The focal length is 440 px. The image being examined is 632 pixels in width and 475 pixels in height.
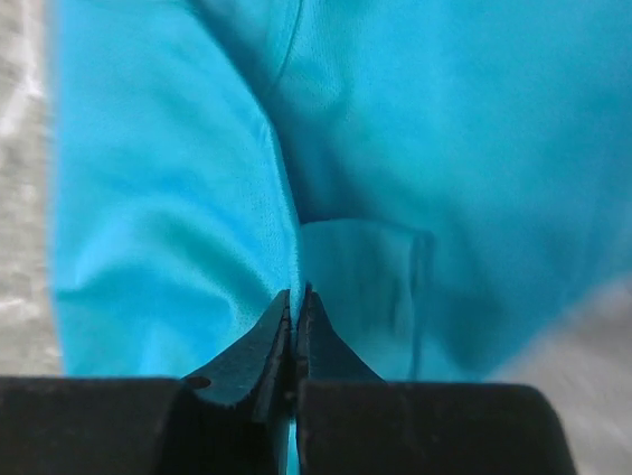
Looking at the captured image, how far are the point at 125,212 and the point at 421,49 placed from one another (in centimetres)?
14.6

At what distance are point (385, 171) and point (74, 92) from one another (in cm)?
14.3

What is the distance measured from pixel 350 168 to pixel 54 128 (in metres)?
0.145

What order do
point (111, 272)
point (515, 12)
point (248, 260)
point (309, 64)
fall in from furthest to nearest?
point (111, 272), point (248, 260), point (309, 64), point (515, 12)

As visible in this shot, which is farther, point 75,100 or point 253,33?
point 75,100

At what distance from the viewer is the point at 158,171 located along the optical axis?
19.4 centimetres

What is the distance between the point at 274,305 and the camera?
0.411 ft

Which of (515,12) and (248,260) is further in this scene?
(248,260)

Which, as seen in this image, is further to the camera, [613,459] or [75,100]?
[75,100]

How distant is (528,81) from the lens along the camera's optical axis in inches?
5.67

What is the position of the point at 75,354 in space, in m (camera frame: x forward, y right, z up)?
(0.246, -0.136, -0.066)

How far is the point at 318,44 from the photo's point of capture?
0.161 metres

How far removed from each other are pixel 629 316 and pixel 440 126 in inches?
3.74

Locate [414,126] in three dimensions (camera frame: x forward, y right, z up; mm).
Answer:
(160, 36, 40)

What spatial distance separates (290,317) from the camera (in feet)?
0.375

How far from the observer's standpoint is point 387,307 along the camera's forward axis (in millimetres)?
178

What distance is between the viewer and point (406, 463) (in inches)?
1.17

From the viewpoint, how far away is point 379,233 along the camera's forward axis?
172 millimetres

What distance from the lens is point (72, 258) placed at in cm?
22.5

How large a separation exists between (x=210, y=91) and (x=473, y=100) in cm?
9.9

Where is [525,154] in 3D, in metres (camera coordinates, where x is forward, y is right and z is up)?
(0.151, 0.072, 0.029)

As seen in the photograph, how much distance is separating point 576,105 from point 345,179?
0.082 m

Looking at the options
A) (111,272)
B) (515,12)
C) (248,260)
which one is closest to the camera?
(515,12)
